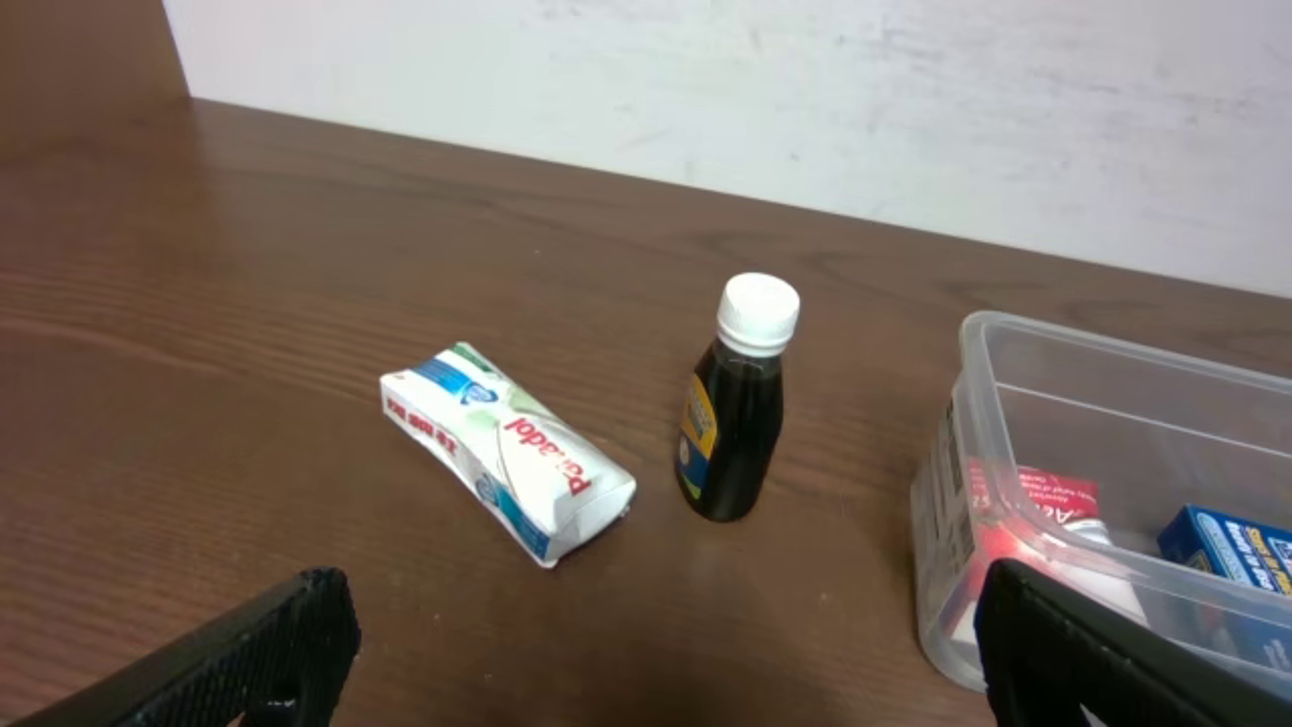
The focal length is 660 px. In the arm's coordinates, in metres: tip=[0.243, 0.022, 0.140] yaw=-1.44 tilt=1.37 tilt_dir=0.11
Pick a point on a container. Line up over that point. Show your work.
Container: pixel (1141, 421)
Where the gripper would land: below the picture
Gap right in the picture ≈ 0.231 m
Gap up in the picture ≈ 0.159 m
Picture right, in the arm's axes = (cos(yaw), sin(yaw)) = (cos(-1.44), sin(-1.44)) = (0.130, -0.991)
Picture up, in the arm's axes = (-sin(yaw), cos(yaw)) = (0.991, 0.130)
Move = gap right × picture right + gap up × picture up = 0.231 × (0.130, -0.991) + 0.159 × (0.991, 0.130) = (0.188, -0.208) m
Target = tip + move = (0.243, 0.022) + (0.188, -0.208) = (0.431, -0.186) m
Length of the move = √(0.188² + (-0.208)²) = 0.280 m
Lined up before the move (within 0.02 m)? 0.280 ≥ 0.02, so no
